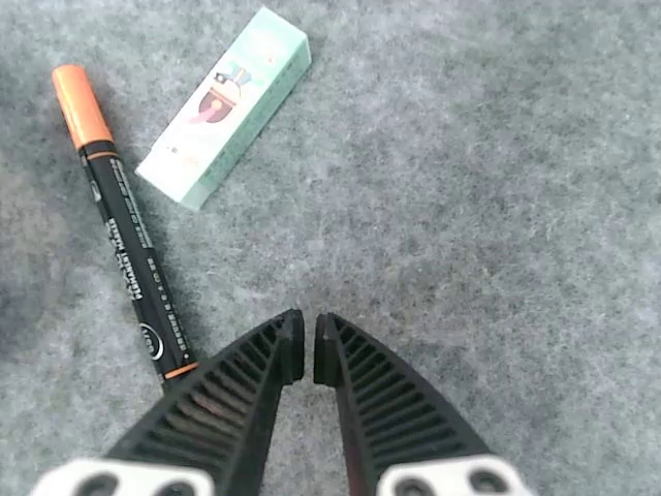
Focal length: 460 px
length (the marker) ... 10.0 cm
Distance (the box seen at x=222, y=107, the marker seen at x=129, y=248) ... 4.9 cm
